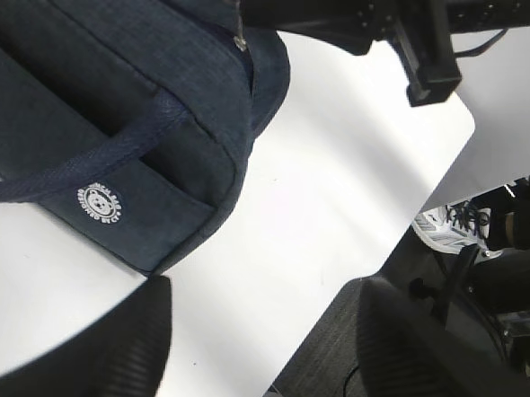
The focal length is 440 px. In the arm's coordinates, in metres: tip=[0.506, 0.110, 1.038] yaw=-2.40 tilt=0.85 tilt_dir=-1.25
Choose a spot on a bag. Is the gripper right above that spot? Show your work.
Bag: at (134, 99)
Going straight down, the gripper lands at: (116, 357)
Gap right in the image ≈ -0.033 m (as if seen from straight overhead; perspective puts the point's pixel right of the landing spot)
Gap up in the image ≈ 0.115 m
Image right, in the arm's axes = (cos(yaw), sin(yaw)) = (cos(-2.40), sin(-2.40)) = (-0.737, -0.675)
Image up, in the arm's axes = (-sin(yaw), cos(yaw)) = (0.675, -0.737)
Move = gap right × image right + gap up × image up = -0.033 × (-0.737, -0.675) + 0.115 × (0.675, -0.737) = (0.102, -0.062) m
Target = tip + move = (0.506, 0.110) + (0.102, -0.062) = (0.608, 0.048) m
Distance to move = √(0.102² + (-0.062)²) = 0.119 m
Lined up (within 0.02 m)? 0.119 ≥ 0.02, so no
